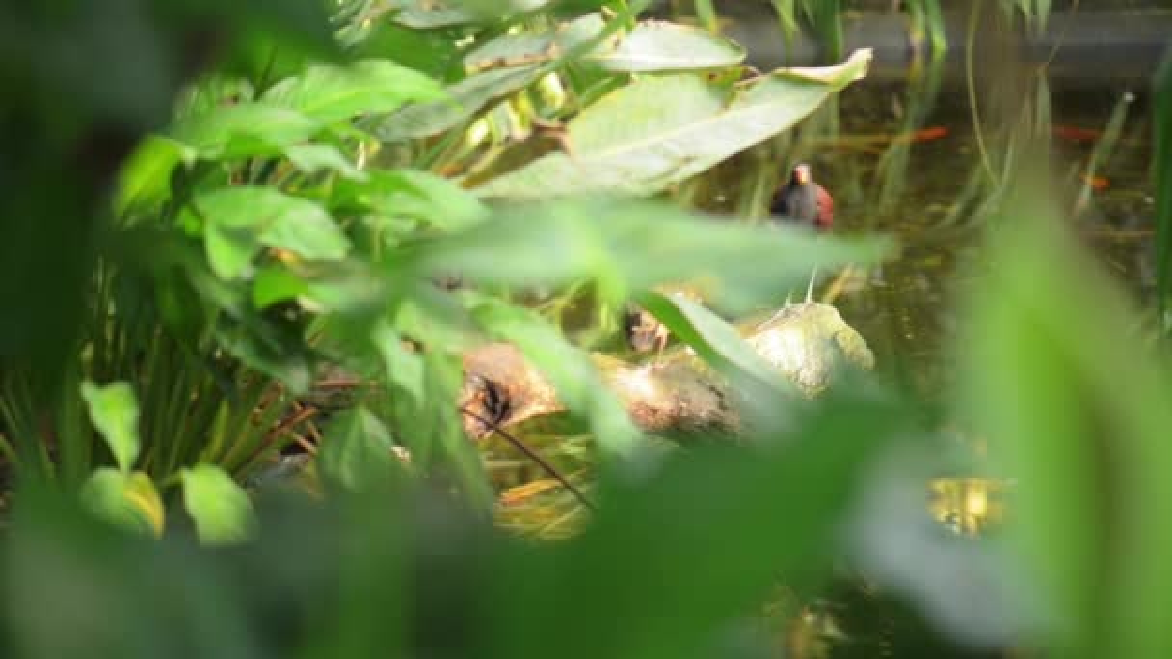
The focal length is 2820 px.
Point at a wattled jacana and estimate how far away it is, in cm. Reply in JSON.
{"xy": [804, 207], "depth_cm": 416.1}
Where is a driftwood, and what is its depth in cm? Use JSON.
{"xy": [665, 376], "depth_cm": 324.8}
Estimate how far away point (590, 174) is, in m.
2.665
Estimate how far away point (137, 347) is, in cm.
261.5
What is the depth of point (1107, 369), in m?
1.298
